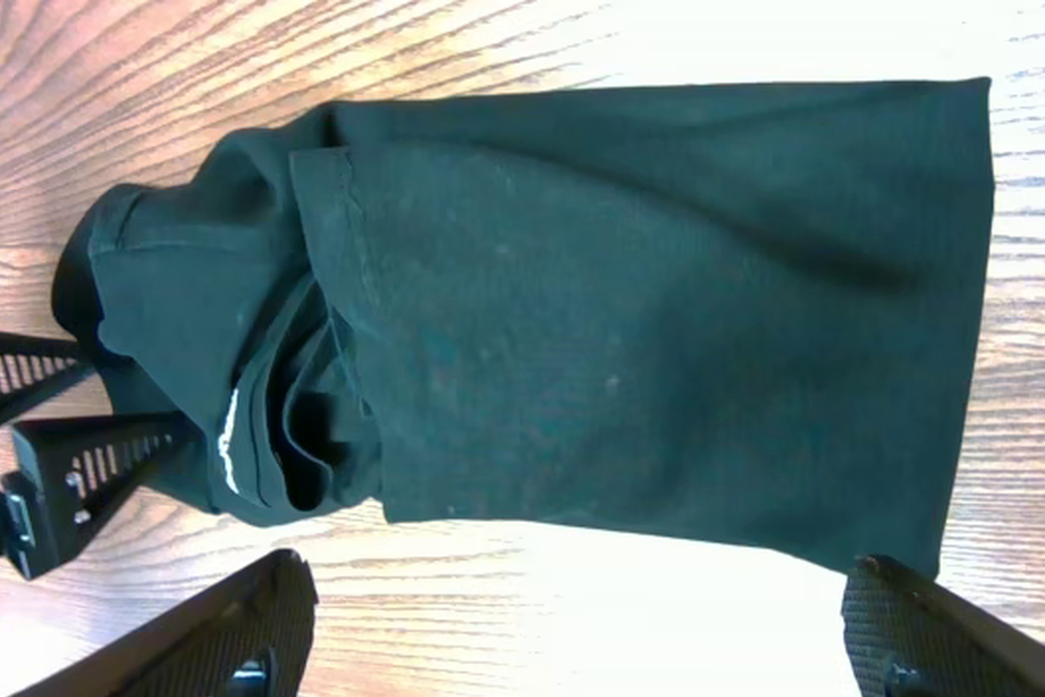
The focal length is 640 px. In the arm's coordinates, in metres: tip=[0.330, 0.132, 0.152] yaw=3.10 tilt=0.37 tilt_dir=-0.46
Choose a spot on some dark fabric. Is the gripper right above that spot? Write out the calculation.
Dark fabric: at (575, 307)
Spot straight below the gripper: (716, 343)
Error right in the image ≈ -0.048 m
Error up in the image ≈ 0.012 m
Image right, in the arm's axes = (cos(yaw), sin(yaw)) = (cos(3.10), sin(3.10)) = (-0.999, 0.042)
Image up, in the arm's axes = (-sin(yaw), cos(yaw)) = (-0.042, -0.999)
Move = error right × image right + error up × image up = -0.048 × (-0.999, 0.042) + 0.012 × (-0.042, -0.999) = (0.047, -0.014) m
Goal = tip + move = (0.330, 0.132) + (0.047, -0.014) = (0.377, 0.118) m
Distance to move = √(0.047² + (-0.014)²) = 0.049 m
Lined up (within 0.02 m)? 0.049 ≥ 0.02, so no
